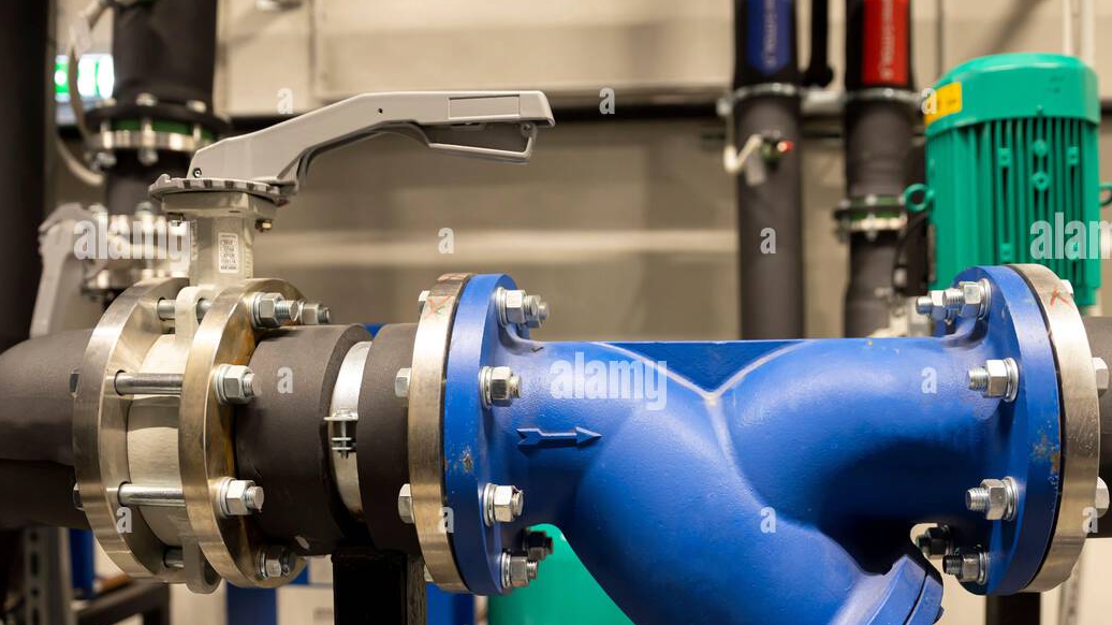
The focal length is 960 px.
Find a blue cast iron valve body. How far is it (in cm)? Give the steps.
Location: (762, 490)
Edges: (444, 479), (1081, 502)
Size in the image = √((1081 - 444)² + (502 - 479)²) = 637 px
Real size ≈ 38.7 cm
Distance = focal length · real size / size in the image = 960 · 38.7 / 637 = 58.3 cm
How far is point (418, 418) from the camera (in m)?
0.552
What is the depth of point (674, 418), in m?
0.589
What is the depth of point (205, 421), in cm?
56.2
